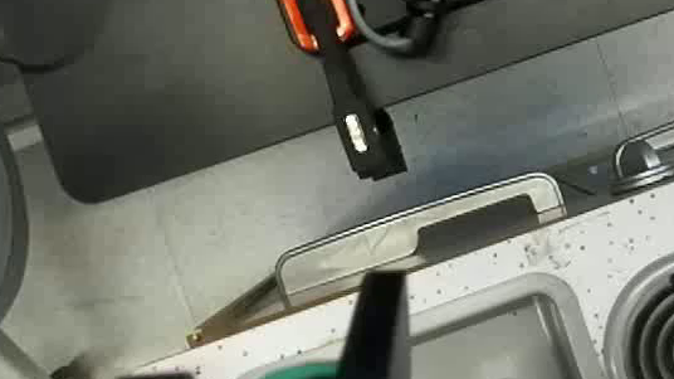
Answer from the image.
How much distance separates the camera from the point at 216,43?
0.504 meters
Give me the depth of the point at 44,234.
1.265 meters
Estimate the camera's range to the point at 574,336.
0.609 meters
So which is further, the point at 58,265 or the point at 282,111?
the point at 58,265
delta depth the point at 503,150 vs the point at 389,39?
0.697 meters
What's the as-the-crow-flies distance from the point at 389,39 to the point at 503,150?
0.722 meters
